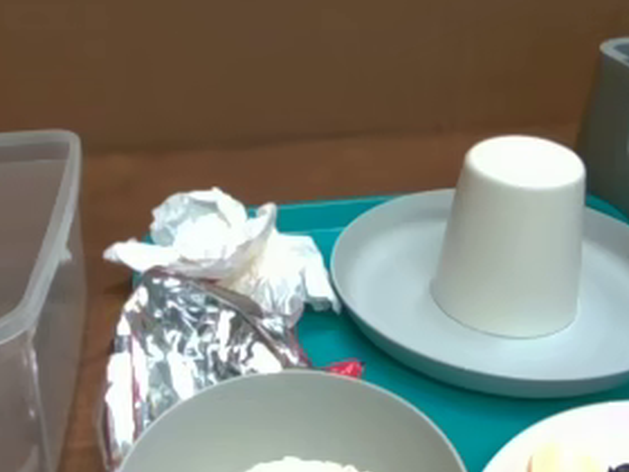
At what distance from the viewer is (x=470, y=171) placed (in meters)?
0.369

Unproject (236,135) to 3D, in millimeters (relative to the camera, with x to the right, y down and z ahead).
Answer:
(-68, -86, 622)

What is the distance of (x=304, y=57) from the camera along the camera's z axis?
596 millimetres

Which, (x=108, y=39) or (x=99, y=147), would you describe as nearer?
(x=108, y=39)

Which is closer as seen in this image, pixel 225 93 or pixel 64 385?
pixel 64 385

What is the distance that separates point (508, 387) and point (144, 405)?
166 millimetres

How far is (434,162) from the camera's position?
589mm

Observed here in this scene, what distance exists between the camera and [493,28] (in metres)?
0.604

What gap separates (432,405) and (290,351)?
0.078 m

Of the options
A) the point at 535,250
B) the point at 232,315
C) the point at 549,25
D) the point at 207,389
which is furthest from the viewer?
the point at 549,25

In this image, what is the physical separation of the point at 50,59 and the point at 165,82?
93mm

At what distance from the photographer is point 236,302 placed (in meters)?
0.334

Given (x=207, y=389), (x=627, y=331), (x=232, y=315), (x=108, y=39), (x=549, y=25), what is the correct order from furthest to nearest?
(x=549, y=25)
(x=108, y=39)
(x=627, y=331)
(x=232, y=315)
(x=207, y=389)

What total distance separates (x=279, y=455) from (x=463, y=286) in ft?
0.471

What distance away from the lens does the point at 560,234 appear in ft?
1.207

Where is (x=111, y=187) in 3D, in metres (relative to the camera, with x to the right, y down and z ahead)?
(-0.158, -0.037, 0.553)

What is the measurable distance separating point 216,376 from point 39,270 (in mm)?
88

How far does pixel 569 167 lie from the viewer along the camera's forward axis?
36.5 cm

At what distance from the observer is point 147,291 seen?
35.0cm

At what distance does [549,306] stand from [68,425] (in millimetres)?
246

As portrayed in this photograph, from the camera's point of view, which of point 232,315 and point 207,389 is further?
point 232,315

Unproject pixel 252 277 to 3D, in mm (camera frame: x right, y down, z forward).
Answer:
(-33, 22, 381)

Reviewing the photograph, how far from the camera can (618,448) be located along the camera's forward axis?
304 mm
